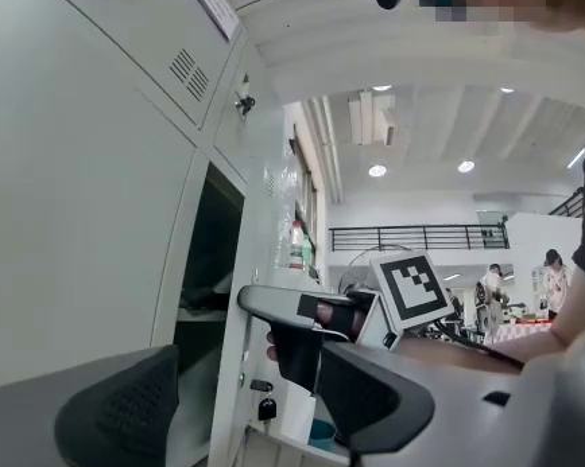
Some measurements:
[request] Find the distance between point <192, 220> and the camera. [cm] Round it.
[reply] Looks like 22 cm.
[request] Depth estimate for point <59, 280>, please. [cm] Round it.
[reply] Roughly 8 cm.
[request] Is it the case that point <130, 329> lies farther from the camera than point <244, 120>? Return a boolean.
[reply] false
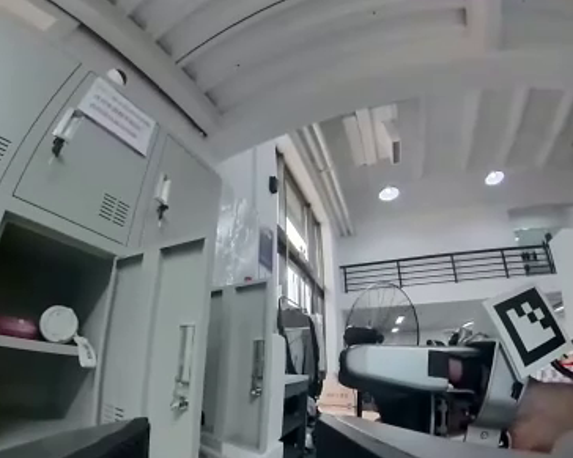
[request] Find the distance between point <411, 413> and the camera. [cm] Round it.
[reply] Looks like 17 cm.
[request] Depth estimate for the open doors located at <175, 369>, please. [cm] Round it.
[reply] Roughly 28 cm.
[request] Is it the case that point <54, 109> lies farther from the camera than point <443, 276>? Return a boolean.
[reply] false
